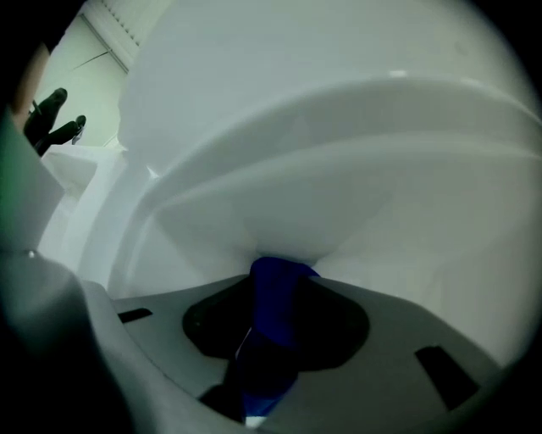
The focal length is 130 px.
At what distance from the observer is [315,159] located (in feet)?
0.256

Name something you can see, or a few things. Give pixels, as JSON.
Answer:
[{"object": "water dispenser cabinet", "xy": [356, 153]}, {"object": "blue cloth", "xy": [268, 356]}]
